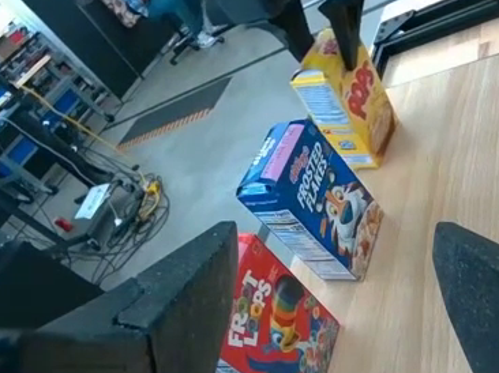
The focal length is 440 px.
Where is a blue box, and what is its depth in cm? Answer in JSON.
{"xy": [303, 193], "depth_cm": 31.8}
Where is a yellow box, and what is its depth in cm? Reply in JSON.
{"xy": [342, 95], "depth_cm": 39.7}
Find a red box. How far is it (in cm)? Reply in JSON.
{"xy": [276, 351], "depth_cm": 27.9}
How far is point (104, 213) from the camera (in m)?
3.041
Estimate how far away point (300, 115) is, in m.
2.562
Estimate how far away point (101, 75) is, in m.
5.038
